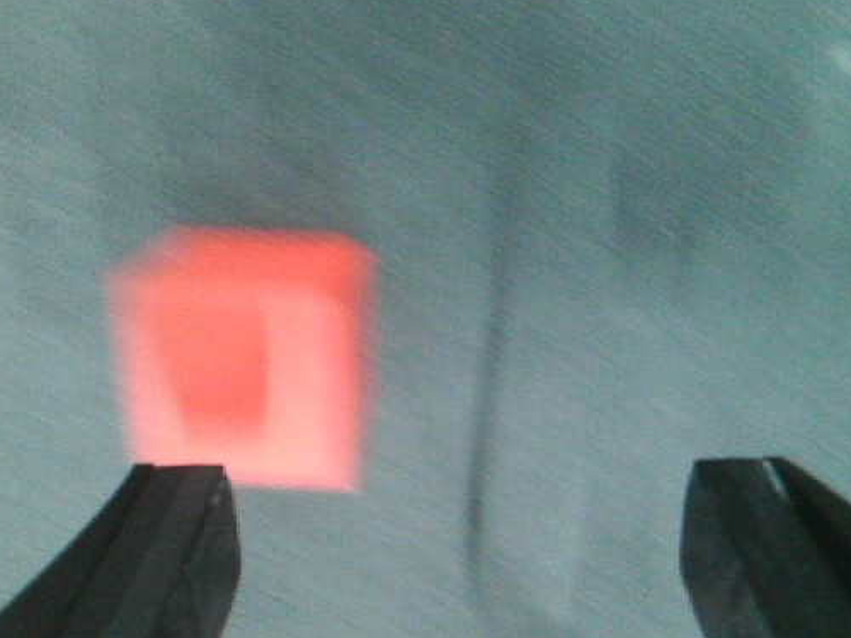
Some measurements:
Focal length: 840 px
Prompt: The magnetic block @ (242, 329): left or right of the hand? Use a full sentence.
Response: The magnetic block @ (242, 329) is positioned to the gripper's left.

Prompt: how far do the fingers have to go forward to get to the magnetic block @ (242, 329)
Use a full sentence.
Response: The forward offset of the magnetic block @ (242, 329) from the gripper's fingertips along the approach axis is 1.6 in.

